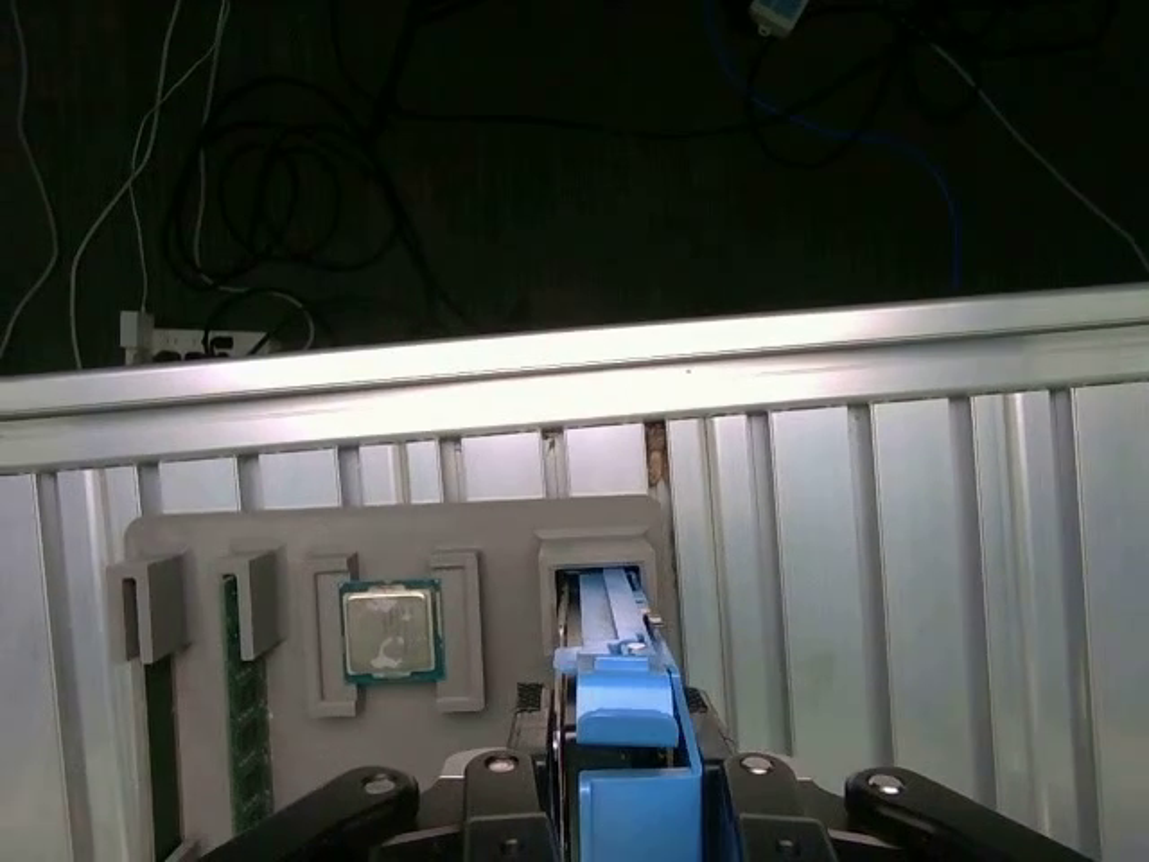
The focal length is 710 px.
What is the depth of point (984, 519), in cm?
27.8
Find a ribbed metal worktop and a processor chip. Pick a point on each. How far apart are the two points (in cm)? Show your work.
Ribbed metal worktop: pixel (862, 541), depth ≈ 27.8 cm
Processor chip: pixel (390, 633), depth ≈ 25.7 cm
Offset in the image plane ≈ 18.2 cm
Depth offset = 27.8 - 25.7 = 2.1 cm
Distance = √(offset in the image plane² + depth offset²) = √(18.2² + 2.1²) = 18.3 cm
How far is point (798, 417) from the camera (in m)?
0.276
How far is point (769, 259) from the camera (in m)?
1.104
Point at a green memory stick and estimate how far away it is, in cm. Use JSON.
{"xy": [245, 756], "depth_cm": 25.1}
